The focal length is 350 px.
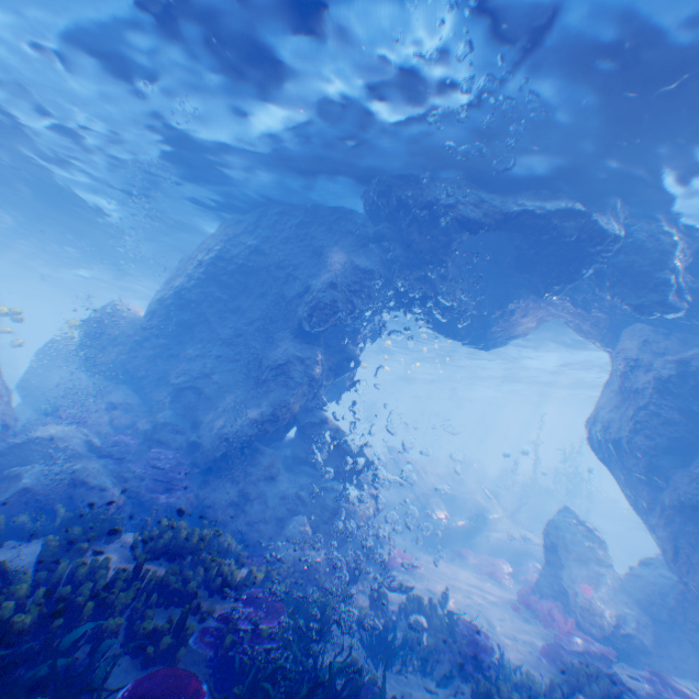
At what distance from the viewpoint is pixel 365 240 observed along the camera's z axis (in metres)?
12.6

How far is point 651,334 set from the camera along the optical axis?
1206 cm

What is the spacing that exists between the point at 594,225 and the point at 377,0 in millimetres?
7345

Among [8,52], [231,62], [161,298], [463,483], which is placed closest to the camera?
[231,62]

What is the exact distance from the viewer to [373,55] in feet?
24.0

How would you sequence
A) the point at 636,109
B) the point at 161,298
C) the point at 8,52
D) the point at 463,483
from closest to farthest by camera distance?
the point at 636,109
the point at 8,52
the point at 161,298
the point at 463,483

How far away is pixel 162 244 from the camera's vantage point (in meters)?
19.9

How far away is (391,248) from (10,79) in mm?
12017

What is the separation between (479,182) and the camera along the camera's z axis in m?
10.3

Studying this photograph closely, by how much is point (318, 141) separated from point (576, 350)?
74.2 feet

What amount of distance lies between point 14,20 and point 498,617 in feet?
68.8

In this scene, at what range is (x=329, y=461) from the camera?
42.3 feet

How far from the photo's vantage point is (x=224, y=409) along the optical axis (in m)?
12.5

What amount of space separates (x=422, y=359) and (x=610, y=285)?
2765 cm

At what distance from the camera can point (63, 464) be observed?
9101mm

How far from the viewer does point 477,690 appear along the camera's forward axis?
7.43m

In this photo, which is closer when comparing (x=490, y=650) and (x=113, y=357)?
(x=490, y=650)

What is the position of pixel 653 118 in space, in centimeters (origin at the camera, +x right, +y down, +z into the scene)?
(644, -491, 746)

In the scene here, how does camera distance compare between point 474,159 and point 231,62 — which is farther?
point 474,159

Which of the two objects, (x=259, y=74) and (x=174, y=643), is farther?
(x=259, y=74)

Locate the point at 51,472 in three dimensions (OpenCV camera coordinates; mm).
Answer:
(-7446, 3053, 8773)

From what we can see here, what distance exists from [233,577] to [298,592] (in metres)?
2.79

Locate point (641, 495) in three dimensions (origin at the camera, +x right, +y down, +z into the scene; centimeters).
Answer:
(985, 491, 1188)
